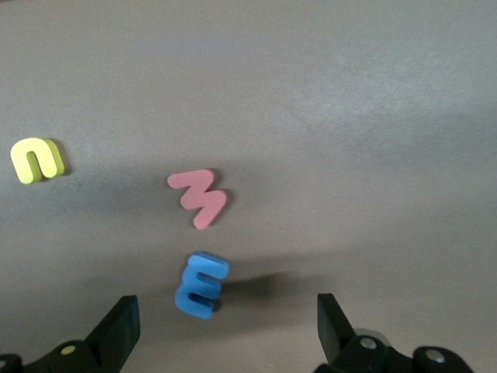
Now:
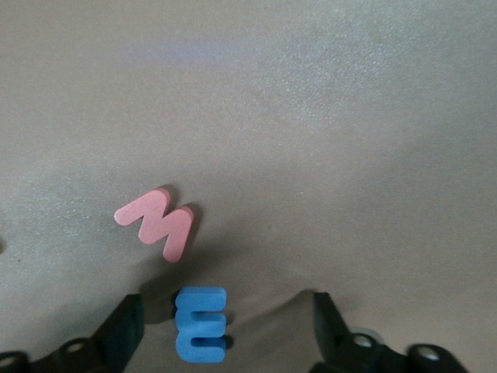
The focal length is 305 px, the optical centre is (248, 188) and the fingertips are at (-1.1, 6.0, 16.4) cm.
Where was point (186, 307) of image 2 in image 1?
[195, 267]
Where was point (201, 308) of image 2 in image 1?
[206, 271]
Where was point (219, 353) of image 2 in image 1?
[207, 312]
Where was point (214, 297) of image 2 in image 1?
[219, 266]
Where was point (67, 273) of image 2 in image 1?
[112, 209]
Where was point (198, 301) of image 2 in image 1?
[206, 265]
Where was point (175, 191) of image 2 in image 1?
[219, 176]
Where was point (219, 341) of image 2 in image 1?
[210, 303]
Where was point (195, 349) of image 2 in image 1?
[189, 301]
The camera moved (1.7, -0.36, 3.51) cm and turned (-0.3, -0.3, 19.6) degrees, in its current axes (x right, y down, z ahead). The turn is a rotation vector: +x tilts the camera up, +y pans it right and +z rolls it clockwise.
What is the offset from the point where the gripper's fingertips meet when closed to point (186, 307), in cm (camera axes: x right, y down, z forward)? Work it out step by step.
Match in image 1: (195, 267)
Lens distortion: small
With the camera's turn undone = (195, 267) rotated by (0.3, 0.3, -19.6) degrees = (226, 278)
Shift in x = 226 - 186 = 40 px
Pixels from centre = 226 - 248 = -22 px
Depth = (focal length · move right - pixels from centre · move ahead) / shift = (305 · 1.7 - (-22) · 3.51) / 40 = (518.5 - (-77.22)) / 40 = 595.72 / 40 = 14.9 cm
Right of the camera = (x - centre x) · depth / focal length = (186 - 248) · 14.9 / 305 = -3.0 cm
Down from the camera = (y - centre y) · depth / focal length = (307 - 188) · 14.9 / 305 = 5.8 cm
Offset = (right, down, depth) - fingertips = (-3.0, 5.8, 14.9) - (-1.1, 6.0, 16.4) = (-1.9, -0.2, -1.5) cm
Between the fingers? yes
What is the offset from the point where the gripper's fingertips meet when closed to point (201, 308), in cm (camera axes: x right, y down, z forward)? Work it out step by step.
Match in image 1: (206, 271)
Lens distortion: small
With the camera's turn undone = (206, 271) rotated by (0.3, 0.3, -19.6) degrees = (238, 278)
Shift in x = 238 - 201 = 37 px
Pixels from centre = 238 - 248 = -10 px
Depth = (focal length · move right - pixels from centre · move ahead) / shift = (305 · 1.7 - (-10) · 3.51) / 37 = (518.5 - (-35.1)) / 37 = 553.6 / 37 = 15.0 cm
Right of the camera = (x - centre x) · depth / focal length = (201 - 248) · 15.0 / 305 = -2.3 cm
Down from the camera = (y - centre y) · depth / focal length = (308 - 188) · 15.0 / 305 = 5.9 cm
Offset = (right, down, depth) - fingertips = (-2.3, 5.9, 15.0) - (-1.1, 6.0, 16.4) = (-1.2, -0.1, -1.4) cm
Between the fingers? yes
